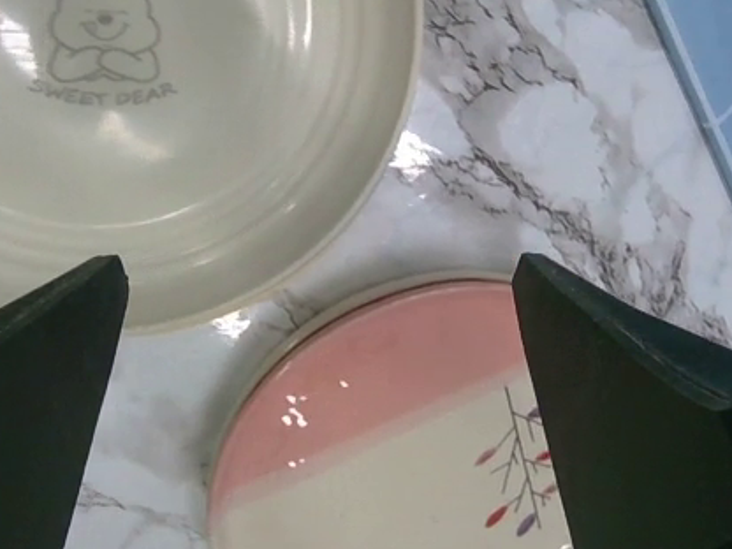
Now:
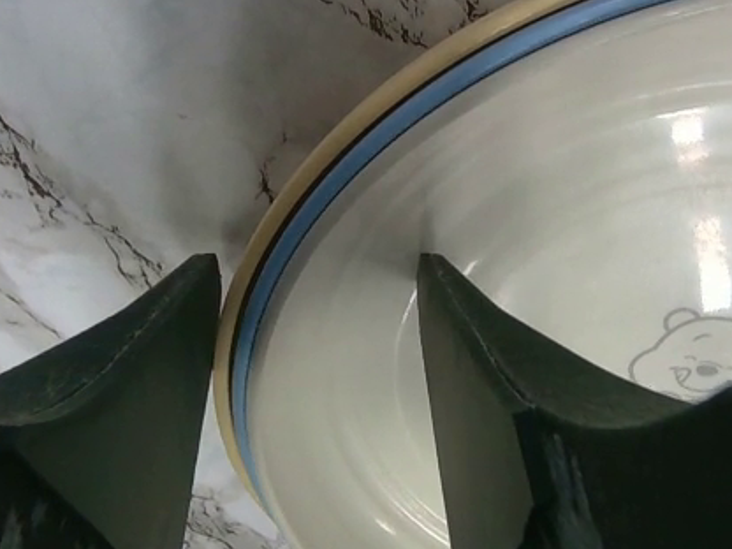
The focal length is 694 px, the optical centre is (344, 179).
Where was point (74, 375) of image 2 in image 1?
on the gripper
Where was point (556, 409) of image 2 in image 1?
on the gripper
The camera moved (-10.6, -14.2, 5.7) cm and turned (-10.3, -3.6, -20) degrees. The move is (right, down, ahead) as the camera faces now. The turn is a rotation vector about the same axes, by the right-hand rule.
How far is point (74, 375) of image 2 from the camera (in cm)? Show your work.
In image 1: it moves with the camera, so can't triangulate
Depth by eye ≈ 8.4 cm
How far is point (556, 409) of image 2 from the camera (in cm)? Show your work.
In image 1: it moves with the camera, so can't triangulate
Depth by eye ≈ 6.7 cm
